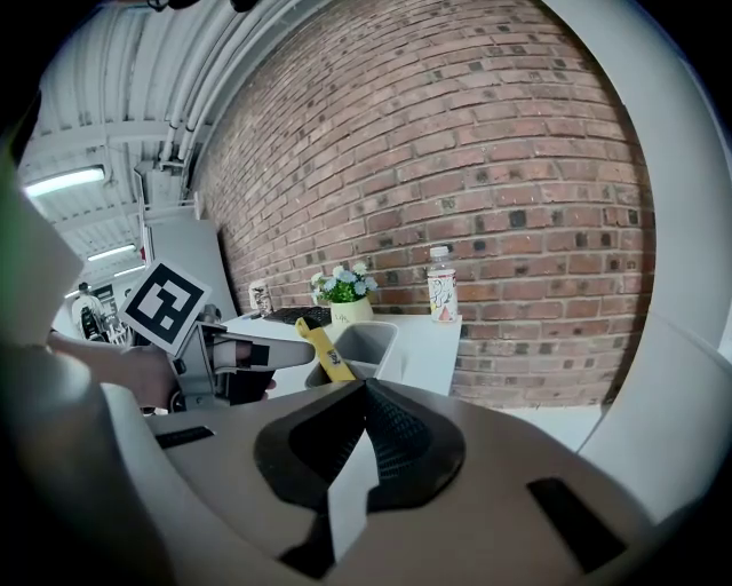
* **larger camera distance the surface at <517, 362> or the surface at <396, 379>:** the surface at <517, 362>
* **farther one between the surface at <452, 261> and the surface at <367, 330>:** the surface at <452, 261>
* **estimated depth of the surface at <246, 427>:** 5cm
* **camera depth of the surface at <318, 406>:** 7cm
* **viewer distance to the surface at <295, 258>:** 72cm
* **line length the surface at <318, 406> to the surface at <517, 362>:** 58cm
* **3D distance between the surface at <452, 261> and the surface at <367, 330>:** 31cm
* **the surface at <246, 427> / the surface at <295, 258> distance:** 75cm
